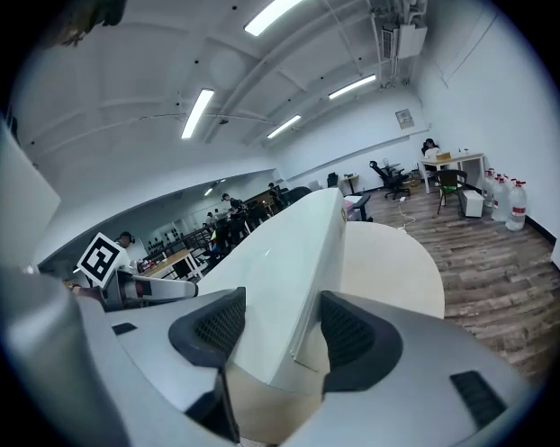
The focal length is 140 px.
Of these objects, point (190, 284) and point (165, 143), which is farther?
point (165, 143)

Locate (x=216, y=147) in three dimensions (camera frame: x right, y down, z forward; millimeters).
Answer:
(-2078, -2506, 3886)

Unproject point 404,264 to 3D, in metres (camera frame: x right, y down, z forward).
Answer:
(0.360, 0.120, 0.300)

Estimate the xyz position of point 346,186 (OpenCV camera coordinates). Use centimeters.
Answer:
(239.5, -134.4, 455.1)

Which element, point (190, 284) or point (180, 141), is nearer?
point (190, 284)

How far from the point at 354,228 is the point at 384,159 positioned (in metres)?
4.257

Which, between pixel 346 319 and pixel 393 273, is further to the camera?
pixel 393 273

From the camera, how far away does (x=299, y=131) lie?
4631 mm

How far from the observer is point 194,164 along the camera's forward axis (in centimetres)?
336.9

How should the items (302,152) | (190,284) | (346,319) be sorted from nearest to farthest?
1. (346,319)
2. (190,284)
3. (302,152)

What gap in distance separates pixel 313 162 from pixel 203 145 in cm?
391.8

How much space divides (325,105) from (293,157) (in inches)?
92.05

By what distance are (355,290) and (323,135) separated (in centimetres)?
533.1

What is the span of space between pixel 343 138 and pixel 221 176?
4246mm

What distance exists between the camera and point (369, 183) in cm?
413.4

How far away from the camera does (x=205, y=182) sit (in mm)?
3580

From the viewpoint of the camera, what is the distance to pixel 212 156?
3.794m

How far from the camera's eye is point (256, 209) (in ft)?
11.598

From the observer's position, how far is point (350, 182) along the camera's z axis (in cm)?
432.5

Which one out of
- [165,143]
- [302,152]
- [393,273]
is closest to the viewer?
[393,273]

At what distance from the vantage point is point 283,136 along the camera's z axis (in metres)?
5.003

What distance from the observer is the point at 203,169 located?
11.649 feet

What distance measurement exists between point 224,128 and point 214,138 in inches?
19.32
